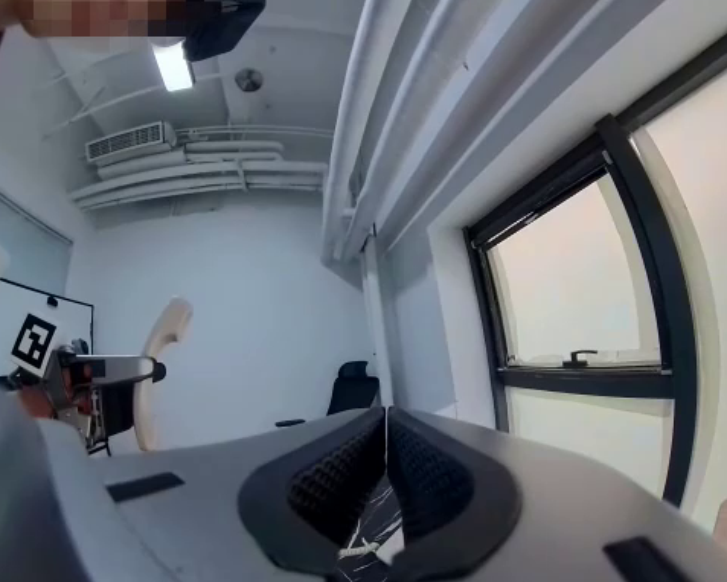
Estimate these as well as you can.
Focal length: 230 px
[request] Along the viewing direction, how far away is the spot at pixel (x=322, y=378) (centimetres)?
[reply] Roughly 208.1 centimetres
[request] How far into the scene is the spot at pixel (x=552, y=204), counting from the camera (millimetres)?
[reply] Roughly 755 millimetres
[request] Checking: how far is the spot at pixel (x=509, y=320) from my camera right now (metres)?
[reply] Roughly 1.126 metres
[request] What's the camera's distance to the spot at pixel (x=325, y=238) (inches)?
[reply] Roughly 71.3 inches
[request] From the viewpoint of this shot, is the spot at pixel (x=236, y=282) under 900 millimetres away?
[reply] No
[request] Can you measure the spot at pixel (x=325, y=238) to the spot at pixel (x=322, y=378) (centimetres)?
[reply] Roughly 126.5 centimetres
